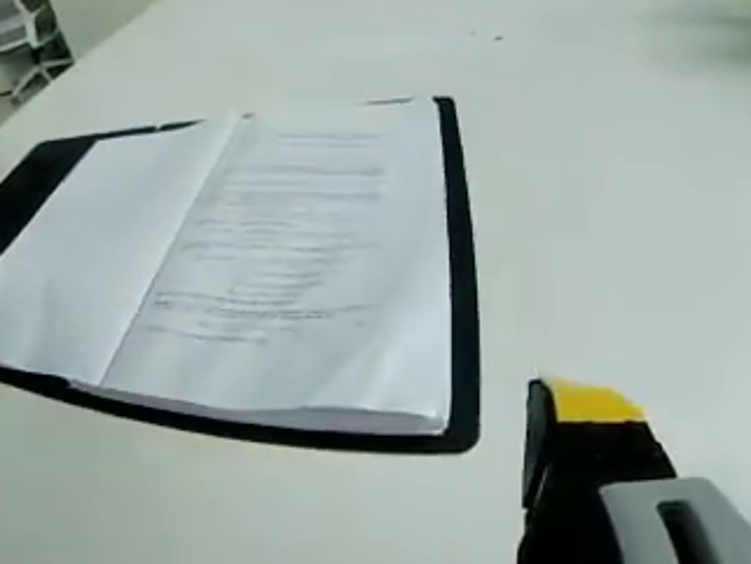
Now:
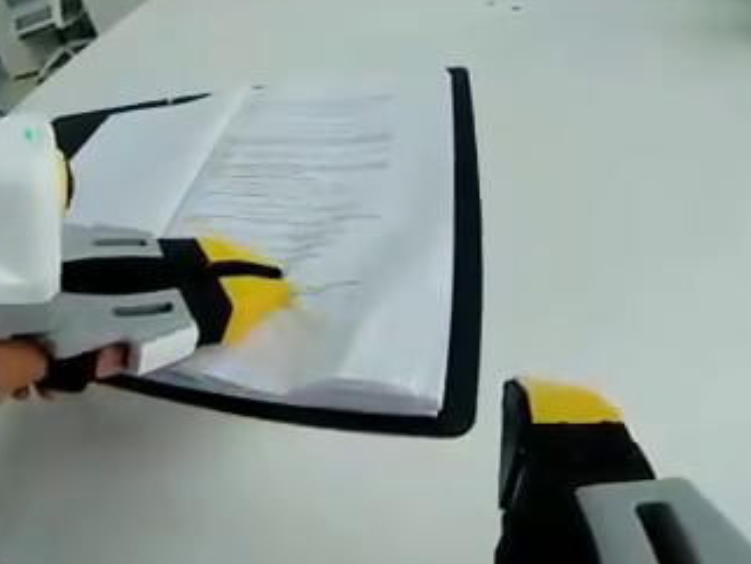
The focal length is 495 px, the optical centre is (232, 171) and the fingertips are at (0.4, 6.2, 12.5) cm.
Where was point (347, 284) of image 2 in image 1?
[346, 310]
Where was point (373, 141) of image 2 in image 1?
[365, 171]
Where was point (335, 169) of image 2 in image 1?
[330, 198]
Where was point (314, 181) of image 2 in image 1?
[310, 210]
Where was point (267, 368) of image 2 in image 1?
[269, 392]
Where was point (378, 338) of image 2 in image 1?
[379, 361]
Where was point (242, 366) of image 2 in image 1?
[243, 390]
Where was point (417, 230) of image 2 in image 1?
[412, 257]
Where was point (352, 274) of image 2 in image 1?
[350, 301]
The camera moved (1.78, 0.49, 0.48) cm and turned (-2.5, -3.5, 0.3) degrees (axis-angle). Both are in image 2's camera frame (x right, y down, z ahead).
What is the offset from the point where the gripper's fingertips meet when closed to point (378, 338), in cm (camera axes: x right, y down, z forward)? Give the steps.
Match in image 1: (379, 361)
Lens distortion: too large to triangulate
Estimated depth ≈ 20.9 cm
Right of the camera ≈ 6.7 cm
Down from the camera ≈ 7.6 cm
From the fingertips = (right, down, depth) - fingertips = (6.7, 7.6, 20.9) - (0.4, 6.2, 12.5) = (6.3, 1.4, 8.4) cm
Between the fingers? no
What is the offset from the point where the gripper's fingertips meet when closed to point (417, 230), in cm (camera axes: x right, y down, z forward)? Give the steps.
Match in image 1: (412, 257)
Lens distortion: small
With the camera's turn undone = (412, 257) rotated by (2.5, 3.5, -0.3) degrees = (446, 236)
Disparity in x = 446 - 417 = 29 px
Pixels from centre = 446 - 232 = 214 px
Depth = (focal length × move right - pixels from centre × move ahead) / disparity = (495 × 1.78 - 214 × 0.48) / 29 = (881.1 - 102.72) / 29 = 778.38 / 29 = 26.8 cm
Right of the camera ≈ 10.6 cm
Down from the camera ≈ 3.4 cm
From the fingertips = (right, down, depth) - fingertips = (10.6, 3.4, 26.8) - (0.4, 6.2, 12.5) = (10.2, -2.8, 14.3) cm
Between the fingers? no
